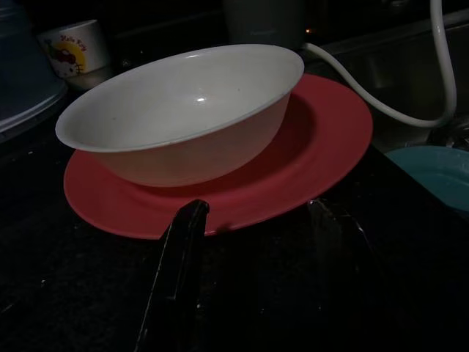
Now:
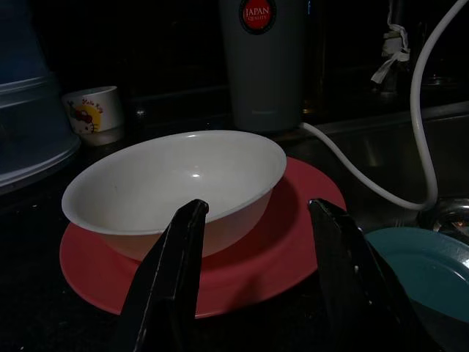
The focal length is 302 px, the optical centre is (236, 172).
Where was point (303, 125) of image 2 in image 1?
[307, 45]
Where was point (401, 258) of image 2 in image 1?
[416, 177]
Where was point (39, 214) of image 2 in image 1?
[36, 160]
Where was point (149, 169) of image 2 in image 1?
[147, 97]
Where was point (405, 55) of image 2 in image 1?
out of view
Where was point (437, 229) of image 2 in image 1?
[450, 146]
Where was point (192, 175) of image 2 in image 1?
[196, 100]
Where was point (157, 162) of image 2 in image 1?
[156, 88]
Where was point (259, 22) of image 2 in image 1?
out of view
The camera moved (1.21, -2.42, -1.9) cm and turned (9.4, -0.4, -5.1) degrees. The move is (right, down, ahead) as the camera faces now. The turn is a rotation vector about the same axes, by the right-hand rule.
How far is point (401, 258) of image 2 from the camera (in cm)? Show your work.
In image 1: (416, 177)
Lens distortion: small
Corrected for the turn = (416, 177) rotated by (-9.4, 0.4, 5.1) degrees = (419, 244)
Disparity in x = 419 - 401 = 18 px
Pixels from centre = 419 - 236 = 183 px
Depth = (focal length · move right - pixels from centre · move ahead) / disparity = (302 · 1.21 - 183 · (-1.9)) / 18 = (365.42 - (-347.7)) / 18 = 713.12 / 18 = 39.6 cm
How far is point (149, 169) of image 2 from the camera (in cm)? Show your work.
In image 1: (147, 97)
Lens distortion: small
Corrected for the turn = (147, 97) rotated by (-9.4, 0.4, 5.1) degrees = (156, 141)
Disparity in y = 141 - 169 = -28 px
Pixels from centre = 141 - 172 = -31 px
Depth = (focal length · move down - pixels from centre · move ahead) / disparity = (302 · (-2.42) - (-31) · (-1.9)) / (-28) = (-730.84 - 58.9) / (-28) = -789.74 / (-28) = 28.2 cm
